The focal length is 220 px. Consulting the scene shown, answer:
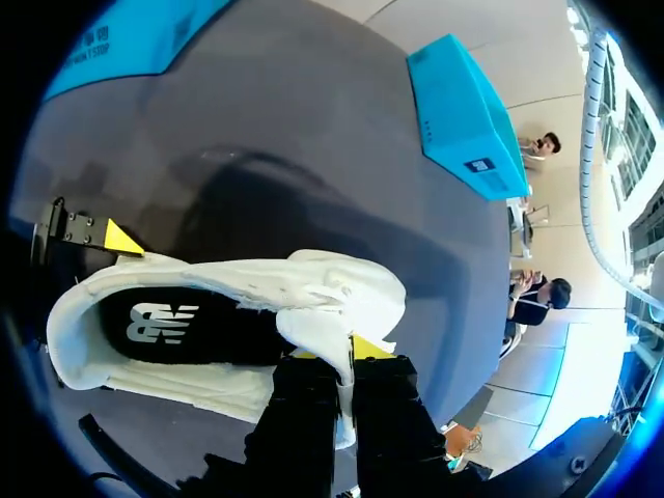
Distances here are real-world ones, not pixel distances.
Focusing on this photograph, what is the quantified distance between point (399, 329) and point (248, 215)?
0.804 feet

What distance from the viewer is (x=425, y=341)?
336 millimetres

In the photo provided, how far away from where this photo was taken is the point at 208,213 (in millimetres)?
158

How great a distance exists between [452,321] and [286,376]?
1.324 feet

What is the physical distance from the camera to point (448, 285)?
14.89 inches

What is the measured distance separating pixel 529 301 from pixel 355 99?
1552mm

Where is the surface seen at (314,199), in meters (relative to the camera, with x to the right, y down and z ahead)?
(-0.033, -0.058, 0.220)

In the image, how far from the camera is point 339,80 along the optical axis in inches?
9.42

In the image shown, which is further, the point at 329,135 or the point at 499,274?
the point at 499,274

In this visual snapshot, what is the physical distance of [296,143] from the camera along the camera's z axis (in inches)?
8.12

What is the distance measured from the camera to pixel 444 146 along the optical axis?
1.011 ft

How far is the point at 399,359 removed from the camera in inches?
3.53

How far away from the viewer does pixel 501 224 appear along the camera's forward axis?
63.9cm

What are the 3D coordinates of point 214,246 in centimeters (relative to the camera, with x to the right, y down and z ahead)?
(-11.3, -0.8, 16.2)

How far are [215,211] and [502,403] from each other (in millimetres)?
2260

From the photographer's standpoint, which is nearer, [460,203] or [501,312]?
[460,203]

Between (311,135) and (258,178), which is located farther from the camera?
(311,135)

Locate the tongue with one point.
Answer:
(315,333)
